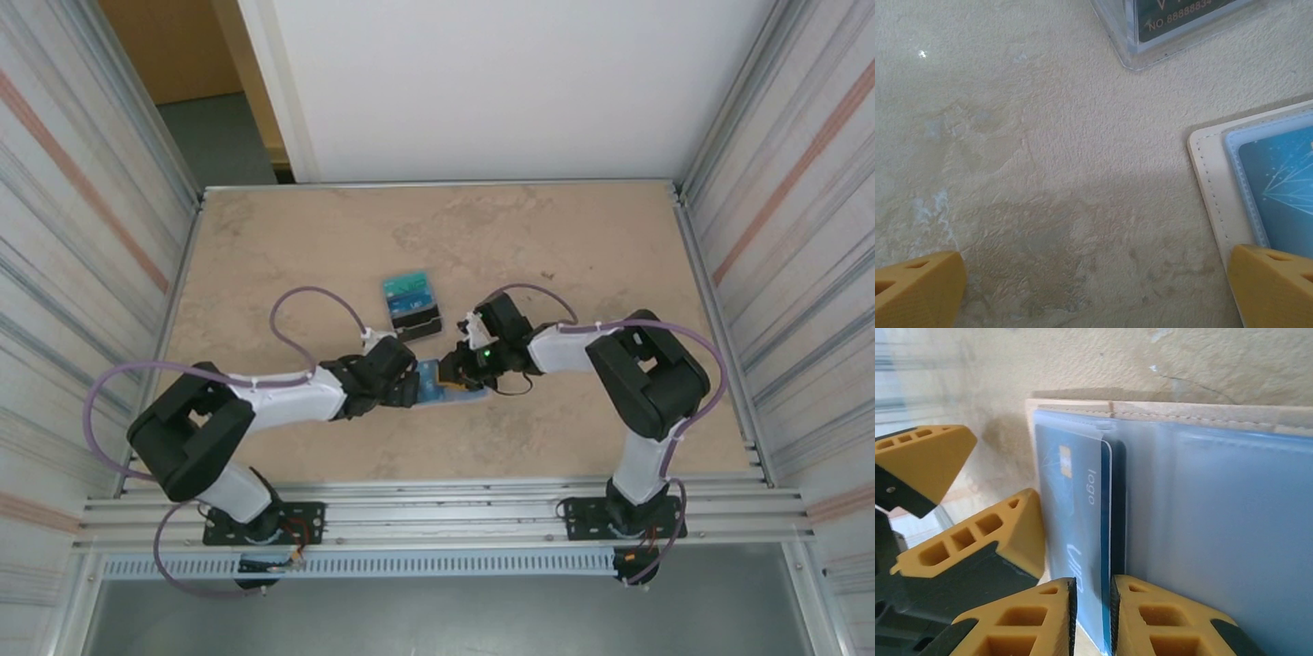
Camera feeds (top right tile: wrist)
| jaws-to-blue card at x=1282, y=184 translation | right by 6.7 centimeters, up by 2.3 centimeters, forward by 1.3 centimeters |
